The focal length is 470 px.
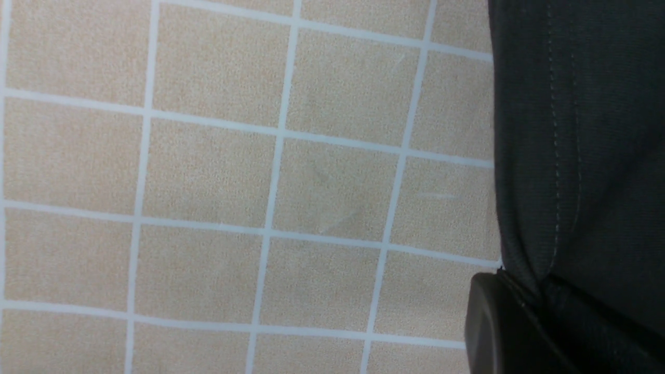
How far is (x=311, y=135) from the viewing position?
0.590ft

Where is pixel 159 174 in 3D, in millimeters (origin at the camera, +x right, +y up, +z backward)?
(-65, 7, -176)

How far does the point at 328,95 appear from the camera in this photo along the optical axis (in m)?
0.177

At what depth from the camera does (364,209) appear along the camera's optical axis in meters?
0.188

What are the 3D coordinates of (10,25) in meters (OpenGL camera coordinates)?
(-0.111, 0.057, -0.160)

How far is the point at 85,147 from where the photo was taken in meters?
0.171

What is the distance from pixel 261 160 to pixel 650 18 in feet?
0.505

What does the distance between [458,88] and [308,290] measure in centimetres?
10.0

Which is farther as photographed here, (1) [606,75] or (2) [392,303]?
(2) [392,303]

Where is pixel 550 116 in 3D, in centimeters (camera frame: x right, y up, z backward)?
(7.6, 2.7, -16.6)

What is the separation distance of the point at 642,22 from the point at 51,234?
0.233 metres

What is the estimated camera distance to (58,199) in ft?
0.570

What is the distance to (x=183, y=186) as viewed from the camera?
17.8 centimetres

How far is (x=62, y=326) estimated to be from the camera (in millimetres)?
184

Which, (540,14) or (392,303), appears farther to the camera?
(392,303)

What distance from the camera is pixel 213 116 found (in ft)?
0.573

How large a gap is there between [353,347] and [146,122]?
0.123 m

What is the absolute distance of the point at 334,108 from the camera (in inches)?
7.03

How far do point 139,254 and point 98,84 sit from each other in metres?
0.064

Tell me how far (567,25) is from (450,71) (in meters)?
0.043

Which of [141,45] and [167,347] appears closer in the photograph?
[141,45]
